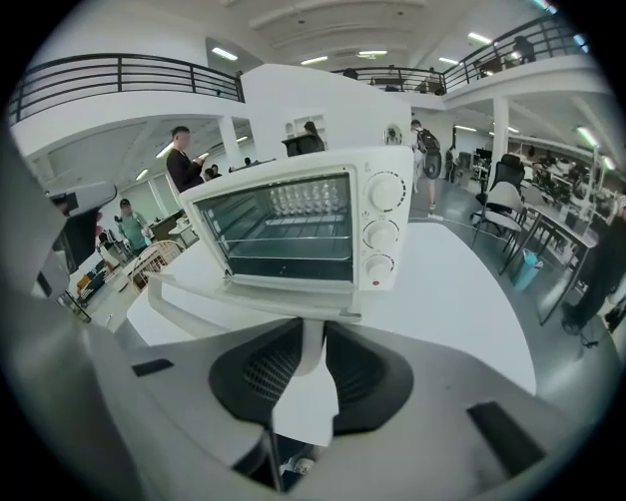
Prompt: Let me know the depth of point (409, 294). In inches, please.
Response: 11.2 inches

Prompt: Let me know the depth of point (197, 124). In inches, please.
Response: 100.6 inches

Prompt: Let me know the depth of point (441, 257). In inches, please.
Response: 13.6 inches

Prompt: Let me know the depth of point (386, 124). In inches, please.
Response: 102.7 inches

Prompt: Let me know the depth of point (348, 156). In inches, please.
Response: 6.3 inches

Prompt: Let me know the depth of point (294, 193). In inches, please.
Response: 18.2 inches

